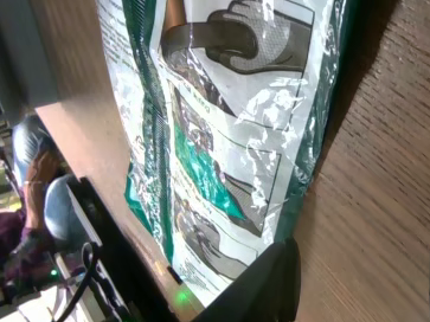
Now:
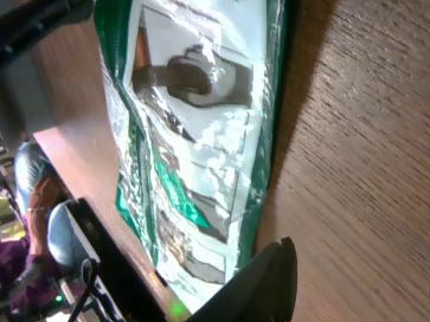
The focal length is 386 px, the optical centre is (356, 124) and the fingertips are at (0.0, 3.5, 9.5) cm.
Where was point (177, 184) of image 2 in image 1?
[208, 166]
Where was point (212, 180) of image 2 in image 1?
[251, 162]
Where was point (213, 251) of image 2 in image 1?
[245, 245]
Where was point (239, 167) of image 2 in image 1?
[283, 148]
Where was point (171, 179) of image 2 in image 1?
[200, 161]
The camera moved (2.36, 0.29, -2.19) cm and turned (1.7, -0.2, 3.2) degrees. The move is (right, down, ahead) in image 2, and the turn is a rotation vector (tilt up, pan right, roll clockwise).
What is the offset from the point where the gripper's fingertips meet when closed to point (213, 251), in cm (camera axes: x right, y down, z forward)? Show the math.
In image 1: (245, 245)
Lens distortion: small
With the camera's turn undone = (245, 245) rotated by (-1.7, 0.2, -3.2) degrees = (253, 264)
Shift in x = 253 - 213 = 40 px
Pixels from centre = 253 - 356 = -103 px
Depth = (focal length * move right - pixels from centre * move ahead) / shift = (386 * 2.36 - (-103) * (-2.19)) / 40 = (910.96 - 225.57) / 40 = 685.39 / 40 = 17.1 cm
Right of the camera = (x - centre x) * depth / focal length = (213 - 356) * 17.1 / 386 = -6.3 cm
Down from the camera = (y - centre y) * depth / focal length = (251 - 124) * 17.1 / 386 = 5.6 cm
From the fingertips = (right, down, depth) - fingertips = (-6.3, 5.6, 17.1) - (0.0, 3.5, 9.5) = (-6.3, 2.1, 7.6) cm
Would closing now pinch that exact spot? no
